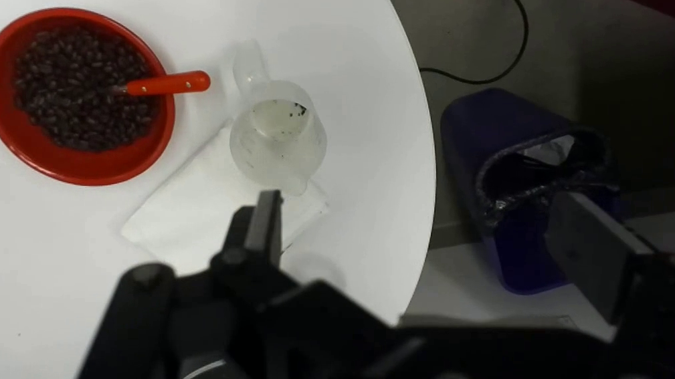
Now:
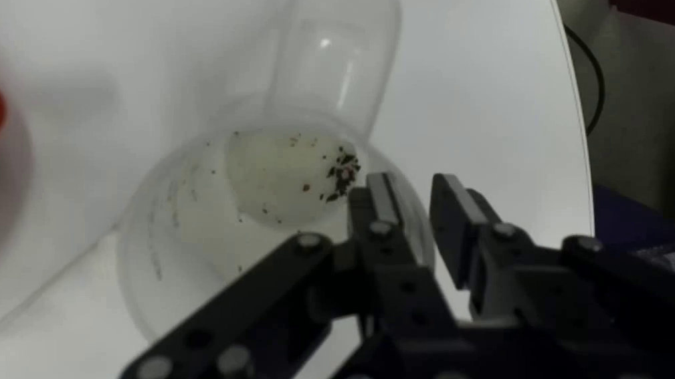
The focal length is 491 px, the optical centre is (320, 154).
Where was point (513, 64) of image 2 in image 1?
[385, 44]
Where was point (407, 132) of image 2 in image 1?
[344, 76]
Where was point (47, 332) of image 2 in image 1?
[192, 180]
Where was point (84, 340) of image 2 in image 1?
[209, 183]
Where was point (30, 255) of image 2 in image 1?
[183, 145]
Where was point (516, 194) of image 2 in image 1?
[394, 99]
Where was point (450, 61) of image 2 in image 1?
[359, 44]
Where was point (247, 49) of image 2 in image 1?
[273, 46]
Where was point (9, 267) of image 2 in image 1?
[174, 151]
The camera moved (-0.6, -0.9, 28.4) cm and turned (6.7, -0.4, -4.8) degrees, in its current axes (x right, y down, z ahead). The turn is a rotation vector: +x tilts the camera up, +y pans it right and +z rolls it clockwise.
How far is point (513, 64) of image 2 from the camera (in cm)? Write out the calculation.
Match in image 1: (385, 44)
Lens distortion: small
With the camera's turn undone = (385, 44) rotated by (-6.7, 0.4, 4.8) degrees = (394, 109)
Parallax in x = 394 - 513 = -119 px
Pixels from centre = 394 - 320 = 74 px
Depth = (focal length * move right - pixels from centre * move ahead) / parallax = (491 * (-0.6) - 74 * 28.4) / (-119) = (-294.6 - 2101.6) / (-119) = -2396.2 / (-119) = 20.1 cm
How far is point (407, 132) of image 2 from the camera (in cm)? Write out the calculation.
Match in image 1: (344, 76)
Lens distortion: small
With the camera's turn undone = (344, 76) rotated by (-6.7, 0.4, 4.8) degrees = (351, 136)
Parallax in x = 351 - 407 = -56 px
Pixels from centre = 351 - 320 = 31 px
Depth = (focal length * move right - pixels from centre * move ahead) / parallax = (491 * (-0.6) - 31 * 28.4) / (-56) = (-294.6 - 880.4) / (-56) = -1175 / (-56) = 21.0 cm
